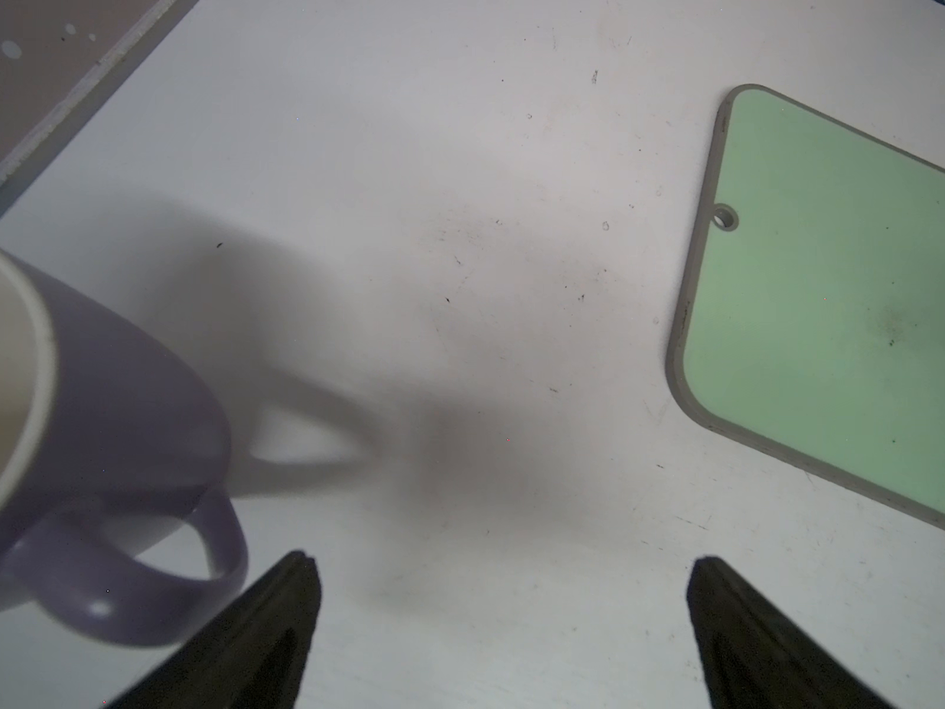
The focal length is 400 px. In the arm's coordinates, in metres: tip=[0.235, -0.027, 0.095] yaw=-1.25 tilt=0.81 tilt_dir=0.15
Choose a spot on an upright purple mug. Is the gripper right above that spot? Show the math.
Upright purple mug: pixel (119, 428)
Going straight down, the gripper lands at: (476, 536)
Offset right in the image ≈ -0.095 m
Offset up in the image ≈ 0.031 m
Image right, in the arm's axes = (cos(yaw), sin(yaw)) = (cos(-1.25), sin(-1.25)) = (0.315, -0.949)
Image up, in the arm's axes = (-sin(yaw), cos(yaw)) = (0.949, 0.315)
Move = offset right × image right + offset up × image up = -0.095 × (0.315, -0.949) + 0.031 × (0.949, 0.315) = (-0.001, 0.100) m
Goal = tip + move = (0.235, -0.027) + (-0.001, 0.100) = (0.234, 0.073) m
Length of the move = √((-0.001)² + 0.100²) = 0.100 m
Lined up (within 0.02 m)? 0.100 ≥ 0.02, so no
